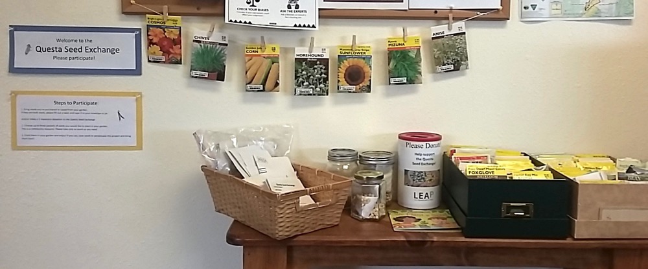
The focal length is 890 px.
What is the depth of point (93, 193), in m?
2.061
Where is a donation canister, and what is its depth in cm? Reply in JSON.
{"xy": [419, 170], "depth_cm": 194.6}
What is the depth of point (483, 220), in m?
1.767
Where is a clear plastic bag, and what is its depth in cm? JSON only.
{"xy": [241, 139], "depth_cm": 198.5}
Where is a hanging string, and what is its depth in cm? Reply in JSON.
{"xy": [288, 46], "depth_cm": 201.9}
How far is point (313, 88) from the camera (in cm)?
200.7
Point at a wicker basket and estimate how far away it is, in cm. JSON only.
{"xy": [282, 205], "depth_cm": 172.0}
